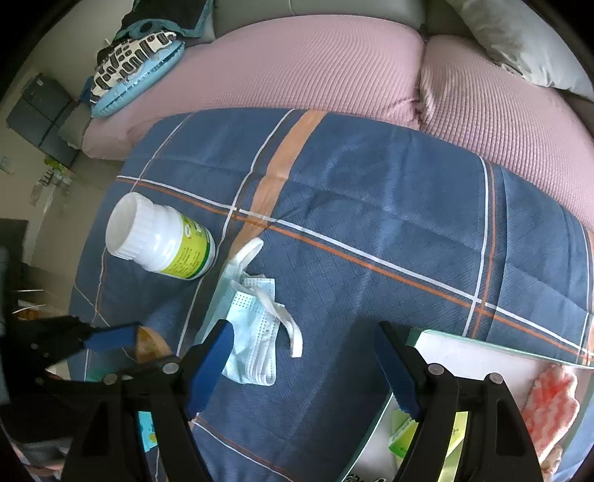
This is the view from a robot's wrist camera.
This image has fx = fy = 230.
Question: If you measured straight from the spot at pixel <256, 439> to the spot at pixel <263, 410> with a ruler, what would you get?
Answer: 0.034 m

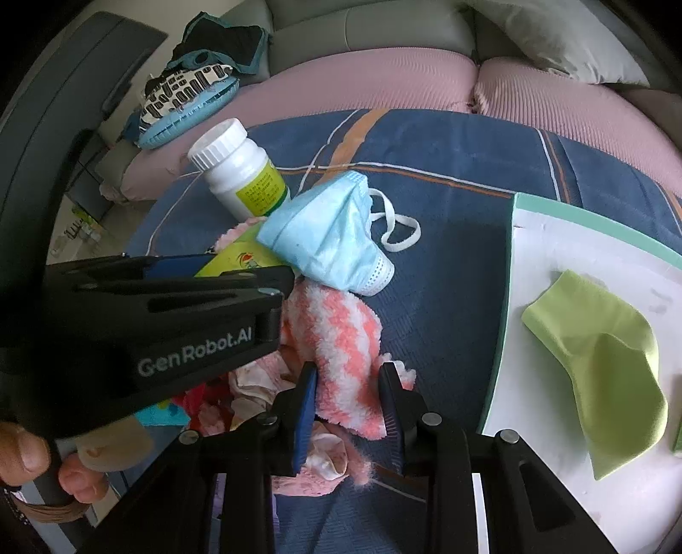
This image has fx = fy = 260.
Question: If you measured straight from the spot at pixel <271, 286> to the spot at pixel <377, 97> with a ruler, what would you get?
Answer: 0.378 m

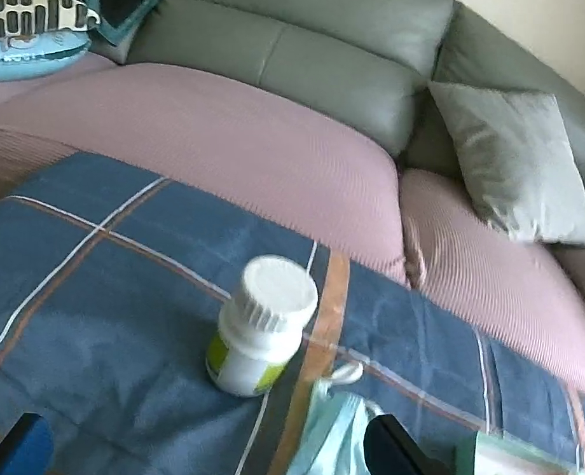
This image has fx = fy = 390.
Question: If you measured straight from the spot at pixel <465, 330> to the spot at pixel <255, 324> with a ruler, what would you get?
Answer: 0.321 m

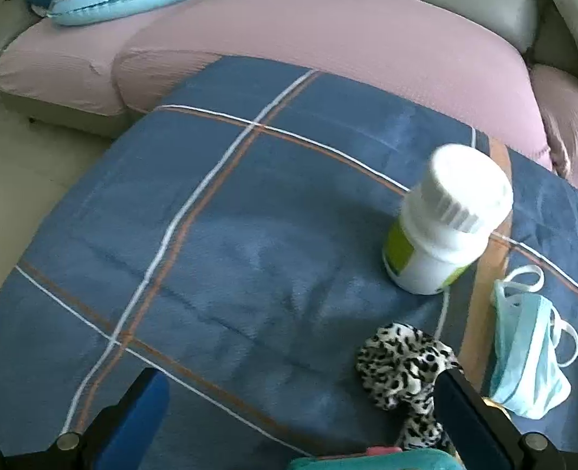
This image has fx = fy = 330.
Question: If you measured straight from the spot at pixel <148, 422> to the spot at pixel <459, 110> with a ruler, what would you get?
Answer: 0.431 m

